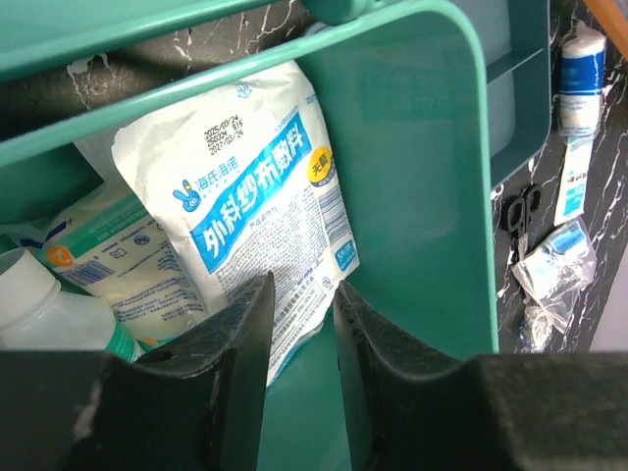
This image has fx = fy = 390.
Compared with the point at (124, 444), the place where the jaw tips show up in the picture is higher.
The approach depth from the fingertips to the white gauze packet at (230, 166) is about 0.02 meters.
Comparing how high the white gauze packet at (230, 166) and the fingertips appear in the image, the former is higher.
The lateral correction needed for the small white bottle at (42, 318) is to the left.
